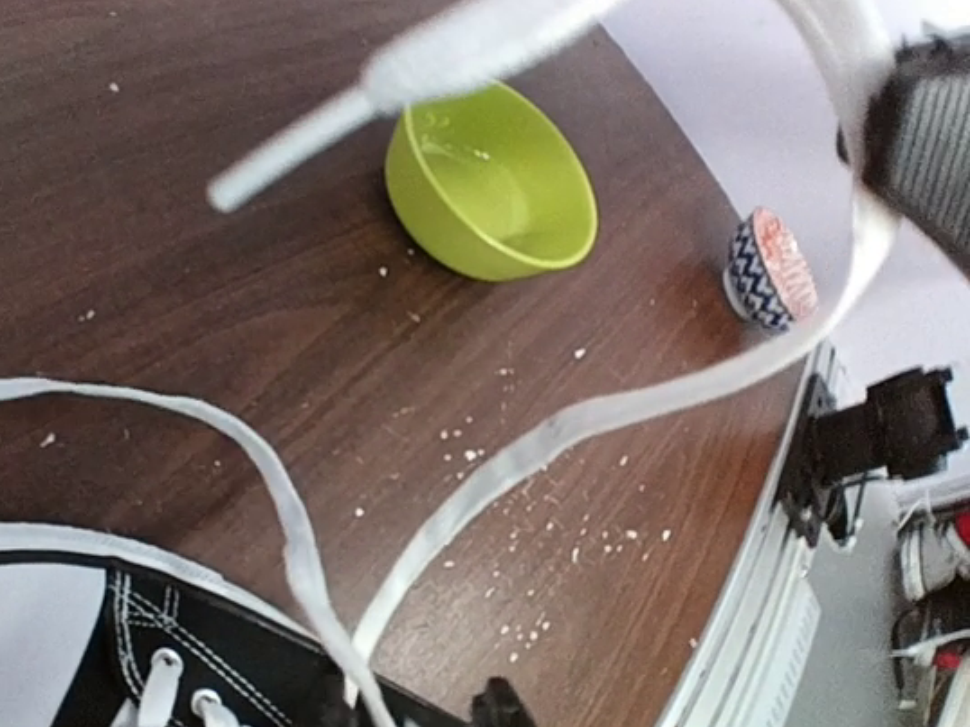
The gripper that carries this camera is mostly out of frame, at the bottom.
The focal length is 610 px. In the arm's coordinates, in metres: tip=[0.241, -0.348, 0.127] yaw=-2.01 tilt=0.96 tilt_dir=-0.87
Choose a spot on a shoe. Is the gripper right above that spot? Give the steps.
Shoe: pixel (74, 664)
Where the gripper would land: (260, 672)
Error right in the image ~ -0.053 m
Error up in the image ~ -0.002 m
Image right, in the arm's axes = (cos(yaw), sin(yaw)) = (cos(-2.01), sin(-2.01)) = (-0.425, -0.905)
Image up, in the arm's axes = (-sin(yaw), cos(yaw)) = (0.905, -0.425)
Move = error right * image right + error up * image up = -0.053 * (-0.425, -0.905) + (-0.002) * (0.905, -0.425) = (0.021, 0.049) m
Goal = tip + move = (0.241, -0.348) + (0.021, 0.049) = (0.262, -0.299) m
Distance to move = sqrt(0.021**2 + 0.049**2) = 0.053 m
Lined up (within 0.02 m)? 0.053 >= 0.02, so no
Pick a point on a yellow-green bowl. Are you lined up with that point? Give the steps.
Yellow-green bowl: pixel (487, 183)
Where the gripper would land: (260, 672)
Error right in the image ~ 0.102 m
Error up in the image ~ 0.239 m
Image right, in the arm's axes = (cos(yaw), sin(yaw)) = (cos(-2.01), sin(-2.01)) = (-0.425, -0.905)
Image up, in the arm's axes = (-sin(yaw), cos(yaw)) = (0.905, -0.425)
Move = error right * image right + error up * image up = 0.102 * (-0.425, -0.905) + 0.239 * (0.905, -0.425) = (0.173, -0.194) m
Goal = tip + move = (0.241, -0.348) + (0.173, -0.194) = (0.414, -0.542) m
Distance to move = sqrt(0.173**2 + (-0.194)**2) = 0.260 m
Lined up (within 0.02 m)? 0.260 >= 0.02, so no
